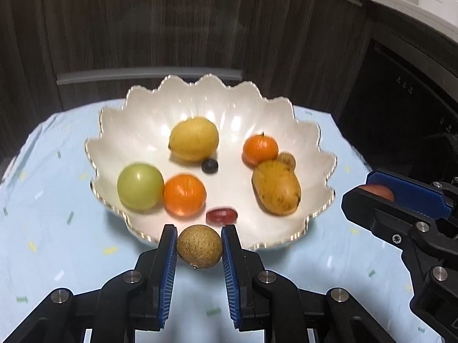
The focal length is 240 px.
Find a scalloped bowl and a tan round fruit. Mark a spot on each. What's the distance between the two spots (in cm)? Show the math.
Scalloped bowl: at (316, 155), depth ≈ 27.7 cm
Tan round fruit: at (199, 246), depth ≈ 10.6 cm
Gap across the image ≈ 15.5 cm
Depth gap = 27.7 − 10.6 = 17.1 cm
Straight-line distance = √(gap across the image² + depth gap²) = √(15.5² + 17.1²) = 23.1 cm
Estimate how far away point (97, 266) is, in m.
0.210
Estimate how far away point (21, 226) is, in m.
0.221
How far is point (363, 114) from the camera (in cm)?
64.6
